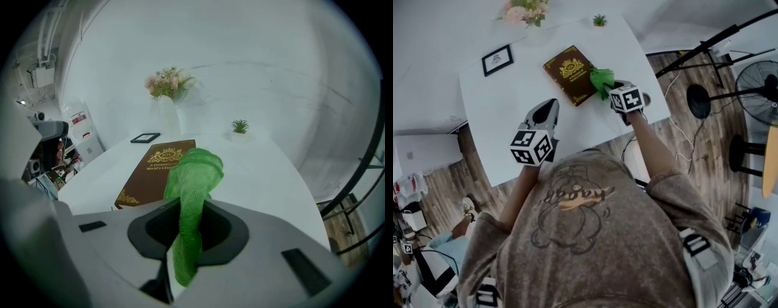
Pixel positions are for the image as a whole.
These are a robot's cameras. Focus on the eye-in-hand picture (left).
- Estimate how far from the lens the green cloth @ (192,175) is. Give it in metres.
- Around 0.09 m.
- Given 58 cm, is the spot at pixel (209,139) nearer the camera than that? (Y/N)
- Y.
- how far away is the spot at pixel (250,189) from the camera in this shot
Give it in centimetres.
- About 17 cm from the camera.
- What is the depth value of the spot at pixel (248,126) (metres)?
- Depth: 0.37 m.
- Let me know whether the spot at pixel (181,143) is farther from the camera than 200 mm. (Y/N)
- Y.
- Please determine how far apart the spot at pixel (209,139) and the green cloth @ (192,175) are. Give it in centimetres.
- Somewhere around 33 cm.
